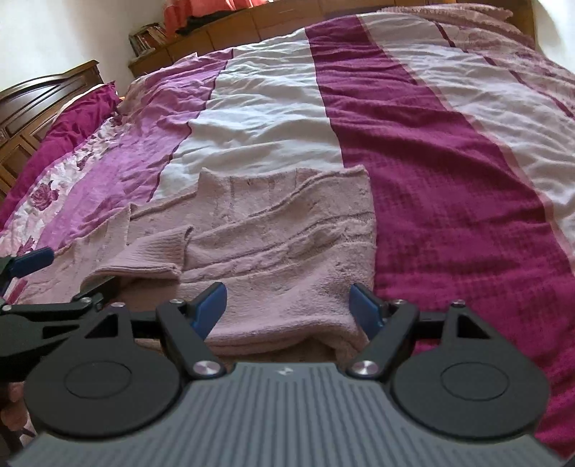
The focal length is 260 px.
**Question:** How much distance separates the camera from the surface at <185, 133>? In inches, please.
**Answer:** ~20.8 inches

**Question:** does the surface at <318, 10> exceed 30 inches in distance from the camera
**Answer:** Yes

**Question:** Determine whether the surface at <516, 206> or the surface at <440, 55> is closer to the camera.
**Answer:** The surface at <516, 206>

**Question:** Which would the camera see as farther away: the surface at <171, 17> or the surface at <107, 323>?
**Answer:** The surface at <171, 17>

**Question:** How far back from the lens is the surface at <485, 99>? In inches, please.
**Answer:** ~11.2 inches

